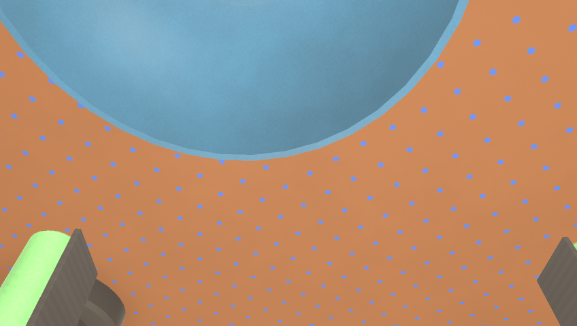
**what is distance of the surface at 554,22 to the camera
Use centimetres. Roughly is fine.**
19 centimetres

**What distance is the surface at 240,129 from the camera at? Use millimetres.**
187 millimetres

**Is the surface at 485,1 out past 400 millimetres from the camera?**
No

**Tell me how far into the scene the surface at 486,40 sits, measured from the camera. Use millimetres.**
194 millimetres

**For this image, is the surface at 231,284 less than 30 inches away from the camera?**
Yes

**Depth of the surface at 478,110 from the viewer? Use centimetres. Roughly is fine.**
22 centimetres

